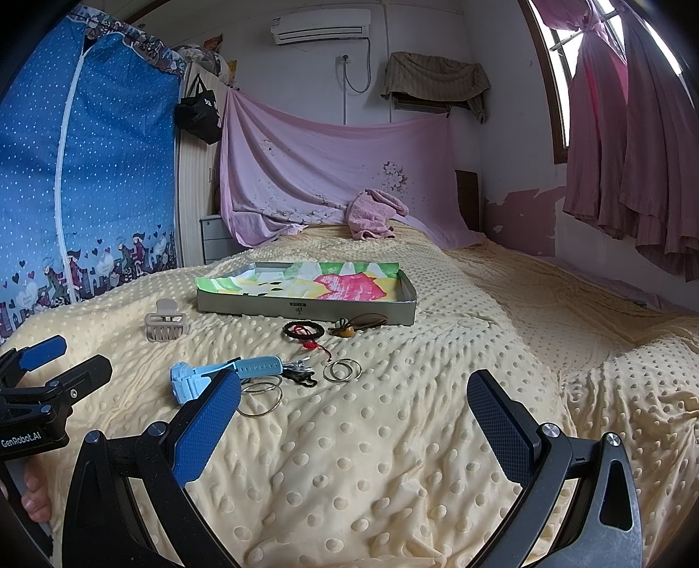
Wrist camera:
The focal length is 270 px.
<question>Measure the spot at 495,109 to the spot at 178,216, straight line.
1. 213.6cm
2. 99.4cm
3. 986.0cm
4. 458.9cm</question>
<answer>1. 213.6cm</answer>
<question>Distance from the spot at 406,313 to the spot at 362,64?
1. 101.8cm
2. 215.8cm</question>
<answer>2. 215.8cm</answer>
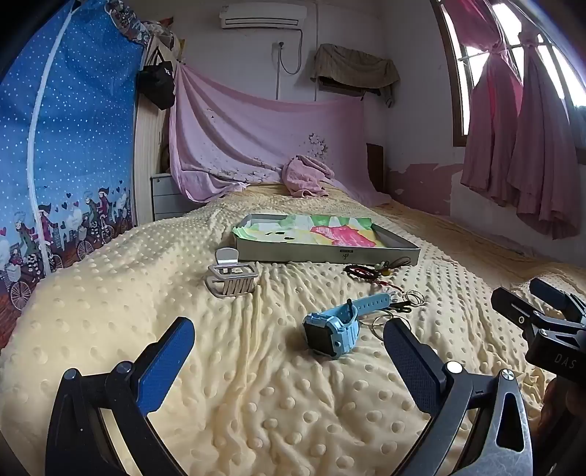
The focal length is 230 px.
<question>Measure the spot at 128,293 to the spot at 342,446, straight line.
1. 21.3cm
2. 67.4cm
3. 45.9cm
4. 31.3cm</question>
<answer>1. 21.3cm</answer>
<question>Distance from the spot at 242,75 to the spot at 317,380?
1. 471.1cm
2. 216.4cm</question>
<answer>2. 216.4cm</answer>
